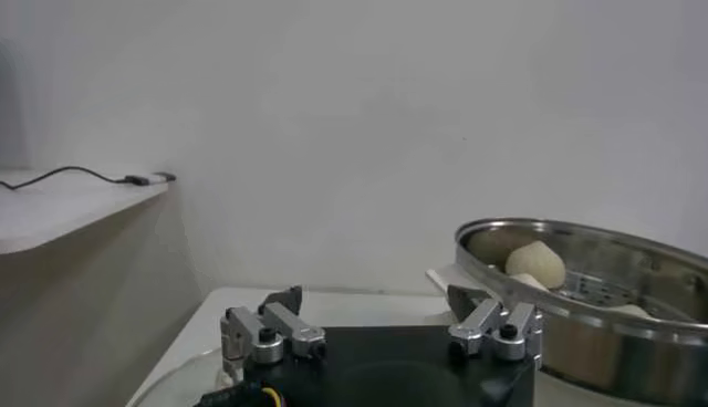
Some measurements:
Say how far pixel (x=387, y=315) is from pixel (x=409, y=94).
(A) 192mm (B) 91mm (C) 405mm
C
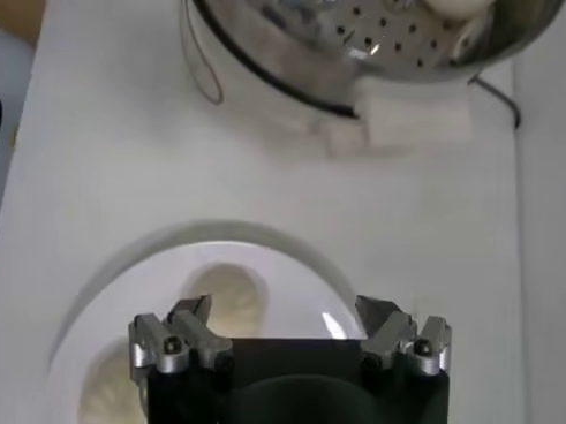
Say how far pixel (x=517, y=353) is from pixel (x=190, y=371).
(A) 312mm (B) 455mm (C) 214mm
B
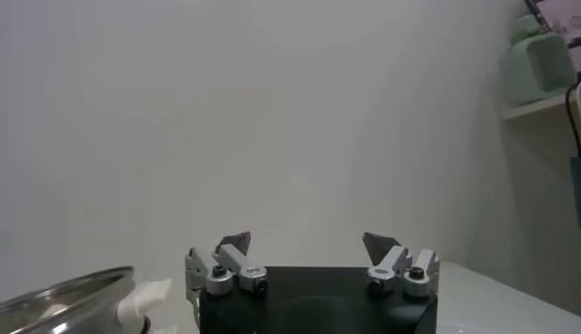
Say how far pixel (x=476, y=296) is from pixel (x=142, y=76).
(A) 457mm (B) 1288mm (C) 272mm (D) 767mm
D
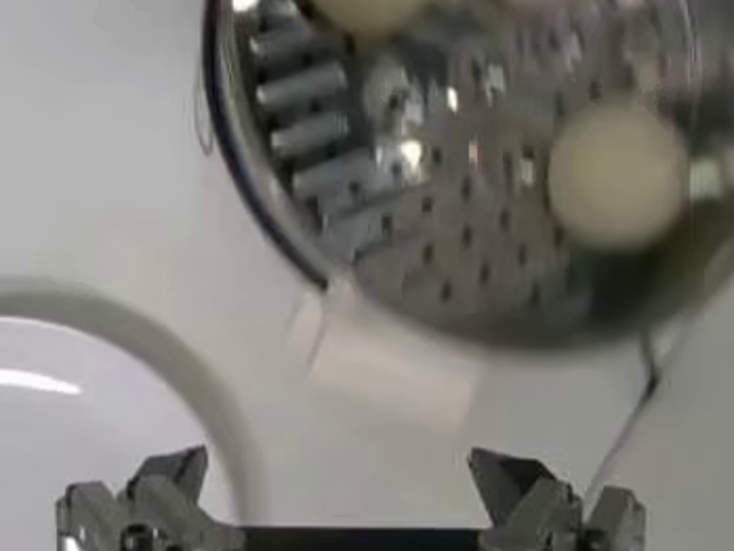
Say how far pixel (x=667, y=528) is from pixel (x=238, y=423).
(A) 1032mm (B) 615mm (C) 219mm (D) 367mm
D
